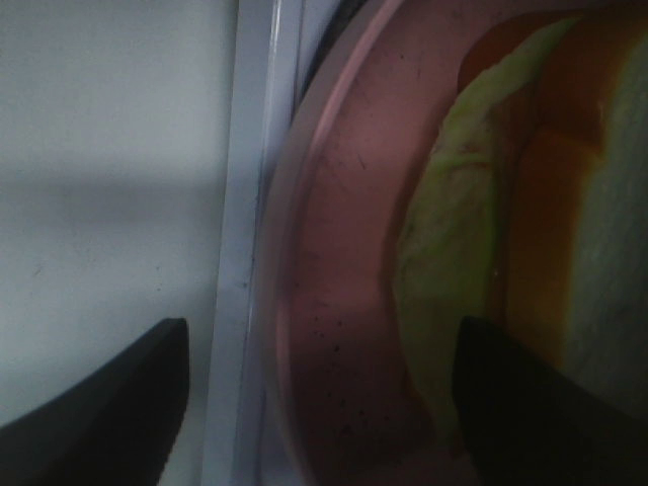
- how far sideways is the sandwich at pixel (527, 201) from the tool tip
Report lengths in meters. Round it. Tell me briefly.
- About 0.06 meters right.
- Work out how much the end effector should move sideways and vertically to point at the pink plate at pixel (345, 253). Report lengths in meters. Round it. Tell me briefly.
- 0.01 meters right and 0.01 meters up to line up with the pink plate at pixel (345, 253).
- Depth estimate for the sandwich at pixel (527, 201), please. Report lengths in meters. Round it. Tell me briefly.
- I'd estimate 0.14 meters.
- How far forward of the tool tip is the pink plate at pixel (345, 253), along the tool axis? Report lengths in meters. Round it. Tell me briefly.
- About 0.03 meters along the axis.
